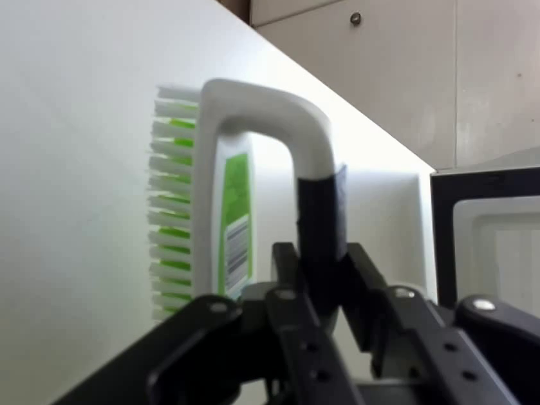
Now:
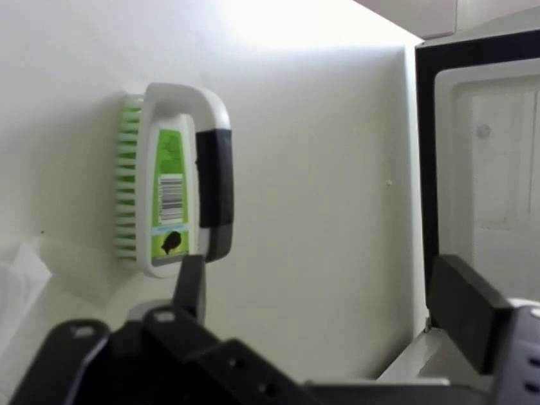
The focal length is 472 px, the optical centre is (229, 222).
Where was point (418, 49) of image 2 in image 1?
[433, 178]
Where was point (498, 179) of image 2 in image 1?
hidden
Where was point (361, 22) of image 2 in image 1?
[377, 142]
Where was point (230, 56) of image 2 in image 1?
hidden
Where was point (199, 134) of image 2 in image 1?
moved
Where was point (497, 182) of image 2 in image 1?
hidden
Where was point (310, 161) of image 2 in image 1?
hidden
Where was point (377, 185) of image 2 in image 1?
hidden
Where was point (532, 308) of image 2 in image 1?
on the gripper
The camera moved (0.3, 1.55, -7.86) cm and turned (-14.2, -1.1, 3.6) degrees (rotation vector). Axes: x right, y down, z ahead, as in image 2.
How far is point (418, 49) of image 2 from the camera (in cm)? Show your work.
In image 1: (433, 178)
Lens distortion: small
Corrected for the turn = (433, 178) rotated by (14.2, 1.1, -3.6) degrees = (449, 39)
Parallax in x = 449 - 418 = 31 px
Pixels from centre = 449 - 229 = 220 px
Depth = (focal length * move right - pixels from centre * move ahead) / parallax = (472 * 0.3 - 220 * (-7.86)) / 31 = (141.6 - (-1729.2)) / 31 = 1870.8 / 31 = 60.3 cm
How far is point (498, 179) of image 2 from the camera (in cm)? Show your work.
In image 1: hidden, so can't triangulate
Estimated depth: about 65.1 cm
